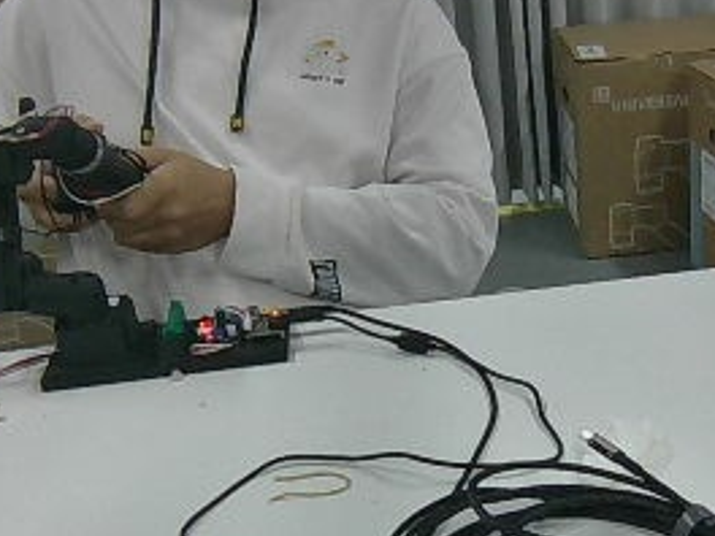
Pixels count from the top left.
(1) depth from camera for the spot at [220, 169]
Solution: about 1.278 meters
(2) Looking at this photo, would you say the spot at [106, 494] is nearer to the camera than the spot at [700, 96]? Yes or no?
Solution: yes
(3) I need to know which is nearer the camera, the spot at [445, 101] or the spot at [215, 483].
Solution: the spot at [215, 483]
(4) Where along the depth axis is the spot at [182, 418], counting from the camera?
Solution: about 0.976 meters
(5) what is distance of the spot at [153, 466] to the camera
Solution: about 0.915 meters
